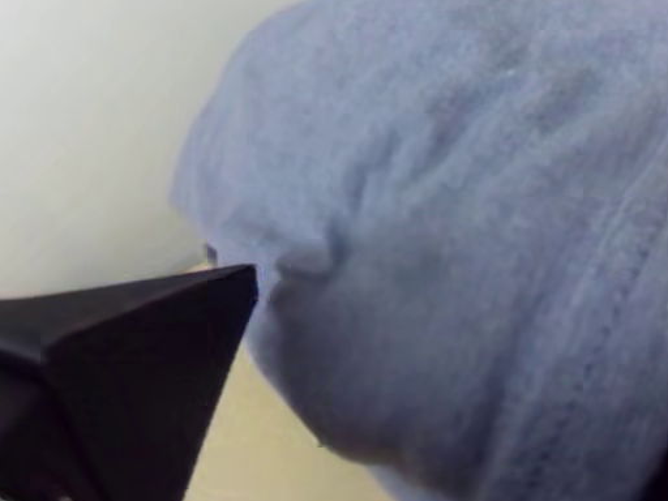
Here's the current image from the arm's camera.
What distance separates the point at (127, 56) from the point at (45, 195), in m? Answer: approx. 0.288 meters
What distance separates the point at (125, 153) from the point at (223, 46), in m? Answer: approx. 0.207 meters
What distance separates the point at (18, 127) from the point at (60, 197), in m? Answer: approx. 0.131 meters
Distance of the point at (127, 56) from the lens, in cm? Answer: approx. 44.4 centimeters
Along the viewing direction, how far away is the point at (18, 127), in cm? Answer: approx. 49.3 centimeters
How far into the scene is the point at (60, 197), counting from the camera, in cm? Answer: approx. 59.2 centimeters
